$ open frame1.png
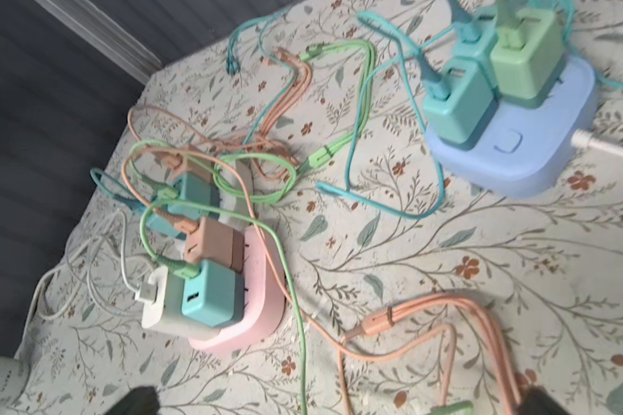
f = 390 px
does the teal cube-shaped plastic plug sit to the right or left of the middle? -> Right.
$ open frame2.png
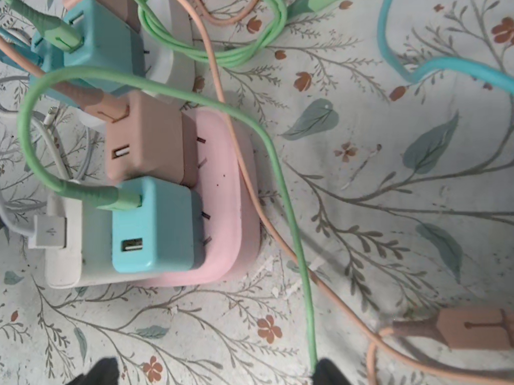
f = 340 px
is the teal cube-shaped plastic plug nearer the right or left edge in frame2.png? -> Left.
